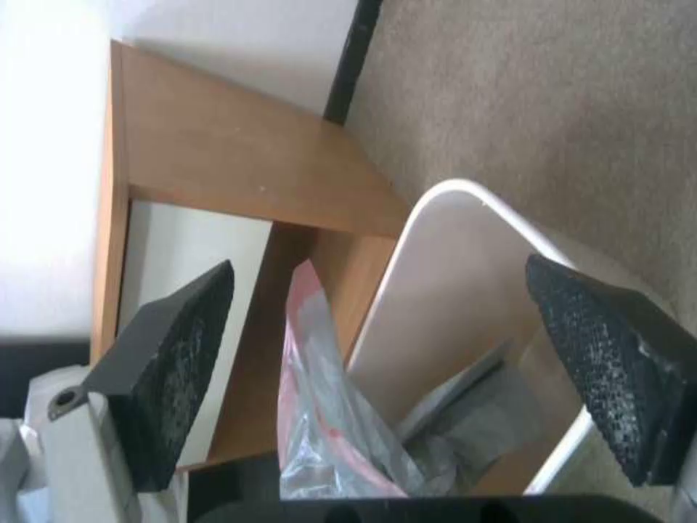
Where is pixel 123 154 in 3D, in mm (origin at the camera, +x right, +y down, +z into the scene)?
(-233, -82, 360)

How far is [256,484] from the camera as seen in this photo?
711 millimetres

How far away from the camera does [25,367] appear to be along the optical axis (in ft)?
2.218

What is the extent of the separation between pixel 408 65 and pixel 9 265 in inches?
30.22

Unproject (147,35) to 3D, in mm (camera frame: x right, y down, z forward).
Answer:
(-325, -272, 562)

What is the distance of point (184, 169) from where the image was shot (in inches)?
15.35

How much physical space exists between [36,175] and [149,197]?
396 mm

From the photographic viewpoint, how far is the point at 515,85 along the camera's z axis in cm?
50.2

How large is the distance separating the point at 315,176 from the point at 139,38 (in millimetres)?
330

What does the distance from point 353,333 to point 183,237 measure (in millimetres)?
340

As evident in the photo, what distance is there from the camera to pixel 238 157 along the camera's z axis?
0.466 meters

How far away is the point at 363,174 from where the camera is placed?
2.120ft

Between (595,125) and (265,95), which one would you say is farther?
(265,95)

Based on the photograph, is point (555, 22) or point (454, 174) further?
point (454, 174)

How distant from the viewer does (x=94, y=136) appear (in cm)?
58.9

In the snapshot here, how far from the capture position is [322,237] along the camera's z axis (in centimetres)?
72.9

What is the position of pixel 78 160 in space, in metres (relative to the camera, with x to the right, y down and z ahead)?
(-0.461, -0.128, 0.593)

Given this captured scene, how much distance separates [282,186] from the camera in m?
0.471

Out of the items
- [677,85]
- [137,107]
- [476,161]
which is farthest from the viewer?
[476,161]

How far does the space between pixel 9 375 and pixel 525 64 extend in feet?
3.214

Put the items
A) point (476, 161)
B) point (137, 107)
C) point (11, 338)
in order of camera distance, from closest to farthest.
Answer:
point (137, 107) → point (476, 161) → point (11, 338)

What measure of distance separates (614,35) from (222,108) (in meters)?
0.533

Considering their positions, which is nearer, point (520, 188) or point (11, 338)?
point (520, 188)
